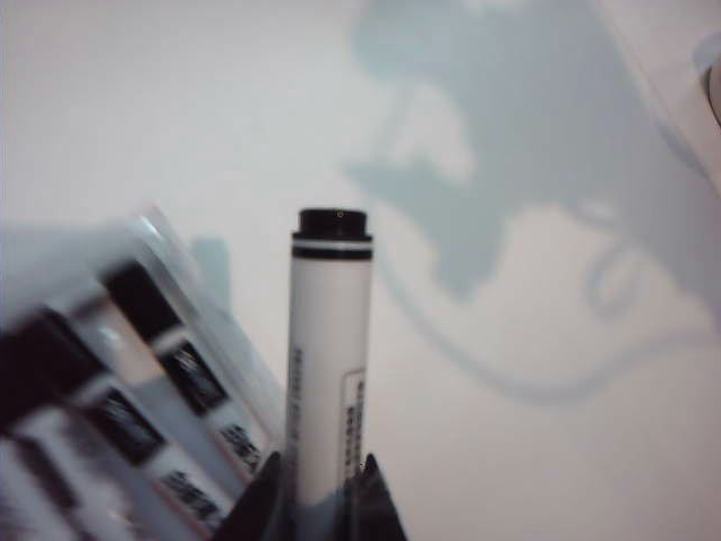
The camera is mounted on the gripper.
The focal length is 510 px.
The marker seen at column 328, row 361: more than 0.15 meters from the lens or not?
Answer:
nope
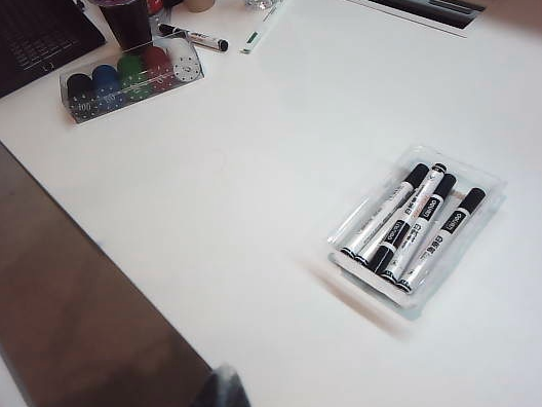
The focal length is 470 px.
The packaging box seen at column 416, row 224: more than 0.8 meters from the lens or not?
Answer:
nope
